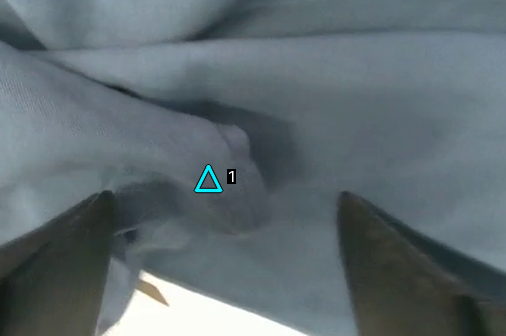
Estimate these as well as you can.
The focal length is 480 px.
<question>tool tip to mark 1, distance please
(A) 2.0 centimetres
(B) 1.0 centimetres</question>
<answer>(B)</answer>
